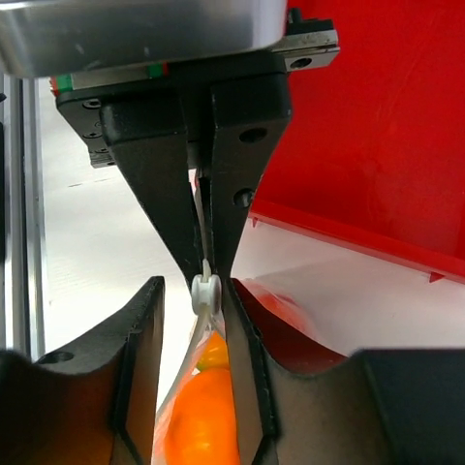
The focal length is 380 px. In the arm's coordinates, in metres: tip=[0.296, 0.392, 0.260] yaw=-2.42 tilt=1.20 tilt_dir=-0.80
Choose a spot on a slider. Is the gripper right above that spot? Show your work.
Slider: pixel (207, 292)
Where the gripper would land: (196, 290)
Offset right in the image ≈ 0.004 m
Offset up in the image ≈ -0.001 m
Image right, in the arm's axes = (cos(yaw), sin(yaw)) = (cos(-2.42), sin(-2.42)) = (-0.751, -0.661)
Image up, in the arm's axes = (-sin(yaw), cos(yaw)) = (0.661, -0.751)
Move = offset right × image right + offset up × image up = 0.004 × (-0.751, -0.661) + (-0.001) × (0.661, -0.751) = (-0.004, -0.002) m
Goal = tip + move = (0.296, 0.392) + (-0.004, -0.002) = (0.292, 0.390) m
Distance to move = √((-0.004)² + (-0.002)²) = 0.004 m
Lined up (within 0.02 m)? 0.004 < 0.02, so yes
